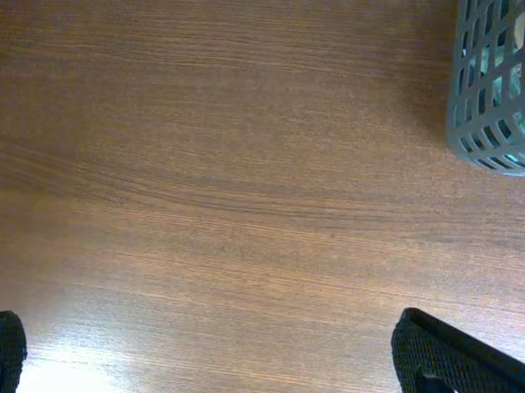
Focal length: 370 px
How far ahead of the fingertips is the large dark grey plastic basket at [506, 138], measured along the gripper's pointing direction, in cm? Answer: 18.8 cm.
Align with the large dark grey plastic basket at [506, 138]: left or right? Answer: Right, as far as I can tell.
